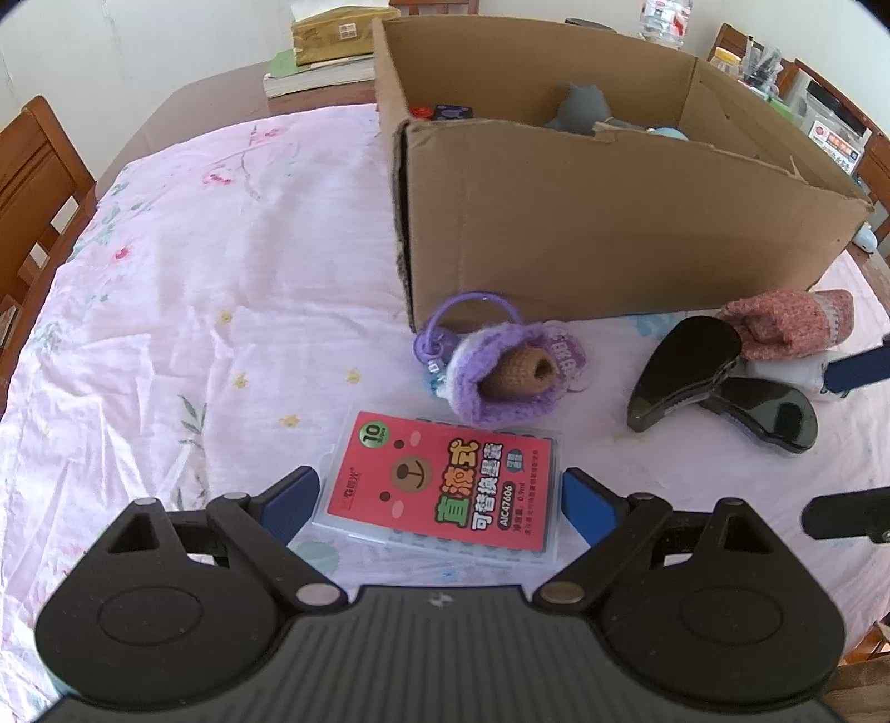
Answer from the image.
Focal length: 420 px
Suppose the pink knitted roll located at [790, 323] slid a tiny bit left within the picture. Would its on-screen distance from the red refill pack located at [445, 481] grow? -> No.
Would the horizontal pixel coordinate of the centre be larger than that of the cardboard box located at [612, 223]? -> No.
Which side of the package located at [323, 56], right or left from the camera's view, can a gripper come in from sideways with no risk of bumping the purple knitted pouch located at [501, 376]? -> Left.
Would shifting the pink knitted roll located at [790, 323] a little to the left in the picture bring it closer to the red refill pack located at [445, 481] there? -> Yes.
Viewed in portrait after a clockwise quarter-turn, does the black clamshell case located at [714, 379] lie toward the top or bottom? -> Bottom.
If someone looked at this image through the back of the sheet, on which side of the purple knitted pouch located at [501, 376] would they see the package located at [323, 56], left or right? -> Right.
